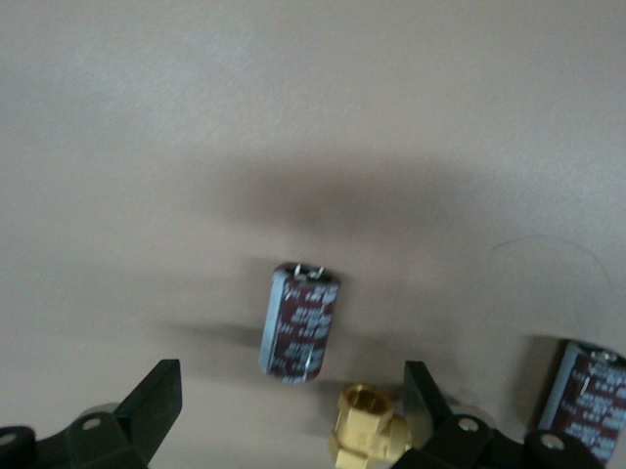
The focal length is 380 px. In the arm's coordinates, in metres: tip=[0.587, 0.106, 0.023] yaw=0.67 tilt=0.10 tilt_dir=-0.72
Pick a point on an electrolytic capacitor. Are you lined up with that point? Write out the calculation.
Electrolytic capacitor: at (300, 321)
Going straight down, the gripper lands at: (292, 379)
Gap right in the picture ≈ 0.004 m
Gap up in the picture ≈ 0.028 m
Picture right, in the arm's axes = (cos(yaw), sin(yaw)) = (cos(0.67), sin(0.67)) = (0.784, 0.621)
Picture up, in the arm's axes = (-sin(yaw), cos(yaw)) = (-0.621, 0.784)
Move = gap right × picture right + gap up × picture up = 0.004 × (0.784, 0.621) + 0.028 × (-0.621, 0.784) = (-0.014, 0.024) m
Target = tip + move = (0.587, 0.106) + (-0.014, 0.024) = (0.573, 0.130) m
Distance to move = √((-0.014)² + 0.024²) = 0.028 m
Lined up (within 0.02 m)? 0.028 ≥ 0.02, so no
